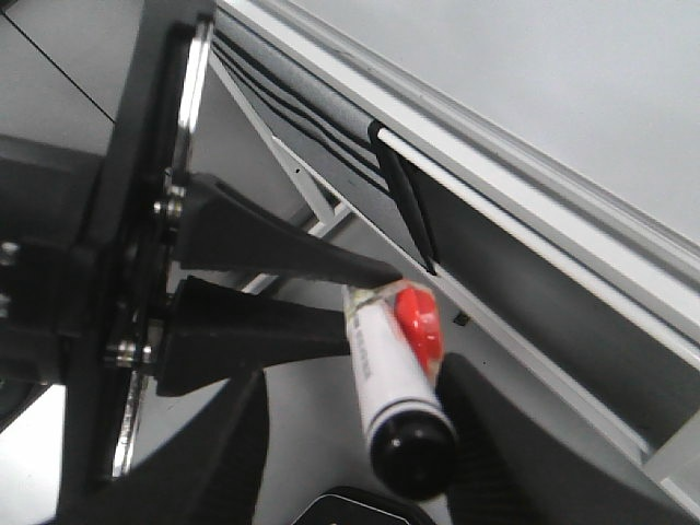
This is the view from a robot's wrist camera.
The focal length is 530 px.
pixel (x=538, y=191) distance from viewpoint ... 30.6 cm
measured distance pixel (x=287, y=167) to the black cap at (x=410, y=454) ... 94.8 cm
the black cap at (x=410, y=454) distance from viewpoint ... 8.9 cm
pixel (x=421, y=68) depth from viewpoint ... 30.2 cm
